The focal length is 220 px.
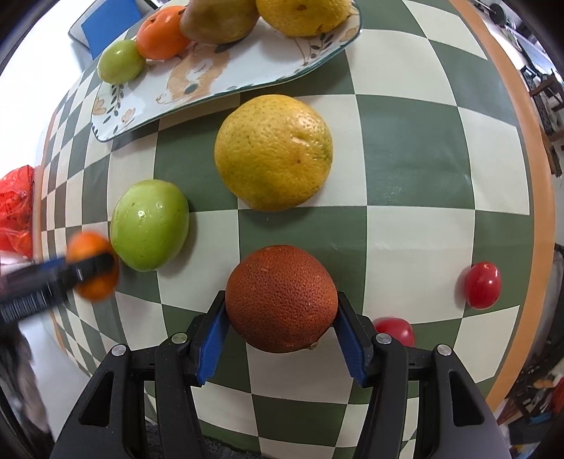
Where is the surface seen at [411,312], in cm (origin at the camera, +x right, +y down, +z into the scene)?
(8.5, 4.7, 11.6)

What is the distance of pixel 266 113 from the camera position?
79mm

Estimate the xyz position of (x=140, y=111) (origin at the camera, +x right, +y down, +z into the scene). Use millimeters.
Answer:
(-130, -119, 145)

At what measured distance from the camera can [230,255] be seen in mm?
142

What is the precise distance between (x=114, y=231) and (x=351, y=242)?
147mm

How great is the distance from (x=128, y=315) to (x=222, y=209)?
164 millimetres

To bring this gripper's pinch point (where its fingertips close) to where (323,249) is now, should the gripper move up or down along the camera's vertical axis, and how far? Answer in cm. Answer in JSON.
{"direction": "up", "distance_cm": 3.1}

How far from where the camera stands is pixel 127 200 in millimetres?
107

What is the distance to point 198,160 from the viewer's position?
14.3 centimetres

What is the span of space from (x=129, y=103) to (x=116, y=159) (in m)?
0.061

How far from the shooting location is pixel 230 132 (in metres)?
0.086

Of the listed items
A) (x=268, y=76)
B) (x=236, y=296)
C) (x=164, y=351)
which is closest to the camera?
(x=164, y=351)

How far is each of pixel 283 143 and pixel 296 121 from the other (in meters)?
0.011

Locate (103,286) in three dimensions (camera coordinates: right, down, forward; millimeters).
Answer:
(-142, 38, 129)

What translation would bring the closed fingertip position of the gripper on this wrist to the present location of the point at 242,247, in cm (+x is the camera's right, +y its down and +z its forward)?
(-2.5, -3.1, 1.0)

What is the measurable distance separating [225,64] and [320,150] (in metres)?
0.119

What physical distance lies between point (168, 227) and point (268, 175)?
69 mm

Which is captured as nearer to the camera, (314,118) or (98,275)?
(314,118)

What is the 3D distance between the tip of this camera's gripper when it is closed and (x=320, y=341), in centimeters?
4.1

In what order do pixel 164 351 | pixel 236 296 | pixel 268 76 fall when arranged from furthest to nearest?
pixel 268 76 > pixel 236 296 > pixel 164 351

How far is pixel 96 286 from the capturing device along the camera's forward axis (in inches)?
4.85

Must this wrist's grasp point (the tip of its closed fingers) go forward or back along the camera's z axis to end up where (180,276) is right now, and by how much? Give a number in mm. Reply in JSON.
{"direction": "forward", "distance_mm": 25}

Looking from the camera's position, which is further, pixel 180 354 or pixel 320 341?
pixel 320 341

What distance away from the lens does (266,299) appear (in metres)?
0.086

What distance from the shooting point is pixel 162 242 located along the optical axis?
0.375 ft

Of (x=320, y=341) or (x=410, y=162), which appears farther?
(x=320, y=341)

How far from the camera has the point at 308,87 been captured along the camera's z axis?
0.119 meters
